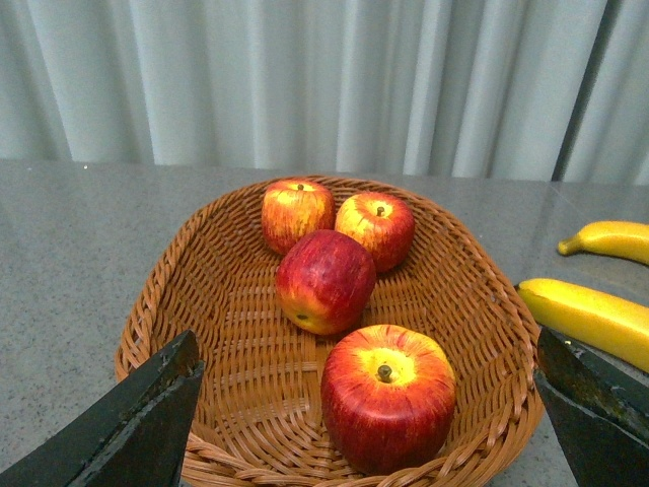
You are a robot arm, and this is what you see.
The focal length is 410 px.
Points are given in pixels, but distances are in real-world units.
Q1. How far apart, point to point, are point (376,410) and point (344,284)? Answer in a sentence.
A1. They're about 10.0 cm apart.

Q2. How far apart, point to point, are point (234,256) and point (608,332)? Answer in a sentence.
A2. They're about 31.0 cm apart.

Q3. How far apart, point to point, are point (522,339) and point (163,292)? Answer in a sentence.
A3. They're about 21.6 cm apart.

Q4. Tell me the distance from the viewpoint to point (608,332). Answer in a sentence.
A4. It's roughly 30.2 cm from the lens.

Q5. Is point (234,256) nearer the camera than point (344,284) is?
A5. No.

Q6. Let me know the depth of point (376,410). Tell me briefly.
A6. Approximately 17.7 cm.

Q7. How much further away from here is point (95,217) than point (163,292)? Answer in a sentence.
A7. That's about 23.3 cm.

